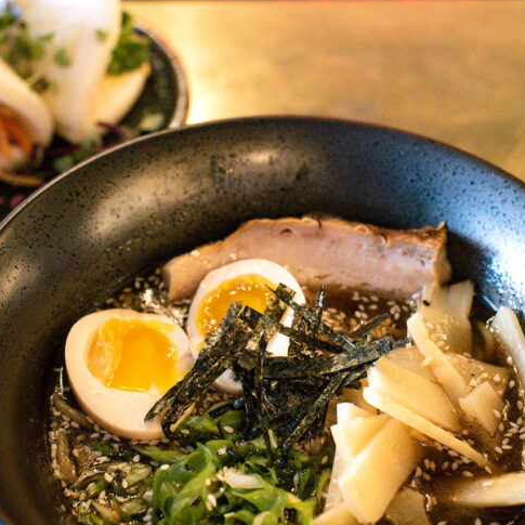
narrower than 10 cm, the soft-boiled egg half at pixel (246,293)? yes
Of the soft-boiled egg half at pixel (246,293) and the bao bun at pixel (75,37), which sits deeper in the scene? the bao bun
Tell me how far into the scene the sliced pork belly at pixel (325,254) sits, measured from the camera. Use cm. approx. 41.4 cm
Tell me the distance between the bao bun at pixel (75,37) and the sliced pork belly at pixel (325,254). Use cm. approx. 16.5 cm
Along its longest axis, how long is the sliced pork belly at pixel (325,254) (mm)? approx. 93 mm
